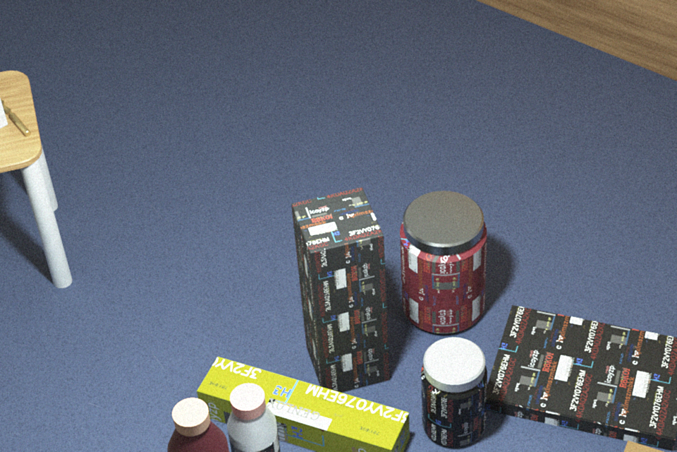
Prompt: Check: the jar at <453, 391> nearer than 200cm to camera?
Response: Yes.

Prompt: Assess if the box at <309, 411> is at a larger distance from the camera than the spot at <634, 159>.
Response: No.

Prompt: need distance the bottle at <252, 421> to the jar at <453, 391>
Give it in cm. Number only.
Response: 18

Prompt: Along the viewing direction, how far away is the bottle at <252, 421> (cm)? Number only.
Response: 119

